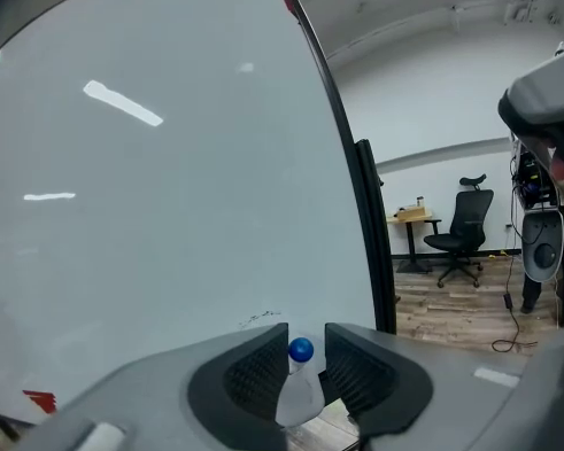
From where the camera stands, is pixel (200, 232) or pixel (325, 196) closer?
A. pixel (325, 196) B. pixel (200, 232)
-> B.
From where this photo was taken, how far away is pixel (306, 233)?
A. 21.1 centimeters B. 12.6 centimeters
-> A.
Compute the norm of the vector from pixel (200, 232) to pixel (435, 332).
A. 160.6 centimeters B. 320.2 centimeters
-> A.
Quick one: depth of pixel (315, 257)?
A. 21.4 centimeters B. 199.3 centimeters C. 94.8 centimeters D. 45.1 centimeters
-> A.
